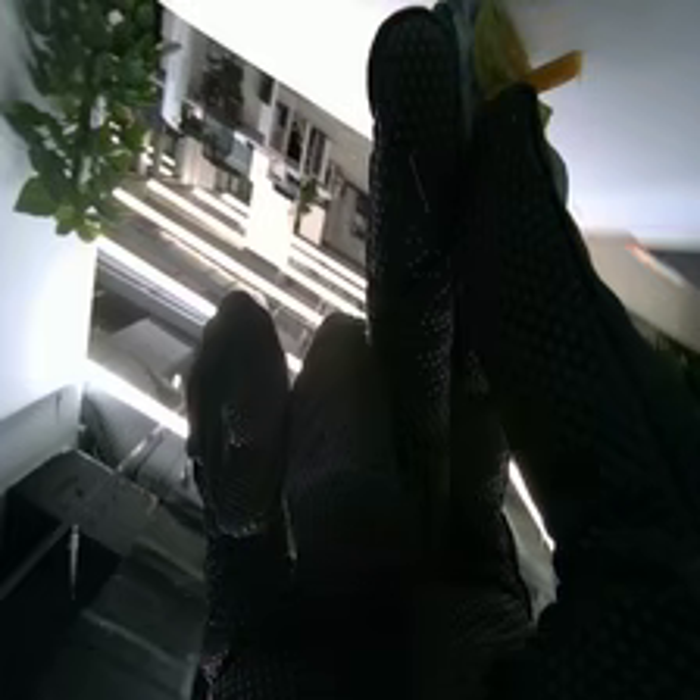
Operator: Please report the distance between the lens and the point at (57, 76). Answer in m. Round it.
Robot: 2.1
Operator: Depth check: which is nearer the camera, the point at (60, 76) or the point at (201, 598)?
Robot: point at (60, 76)
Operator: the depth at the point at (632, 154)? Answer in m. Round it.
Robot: 0.1
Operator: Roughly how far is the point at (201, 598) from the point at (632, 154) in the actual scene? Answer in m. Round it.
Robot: 2.9
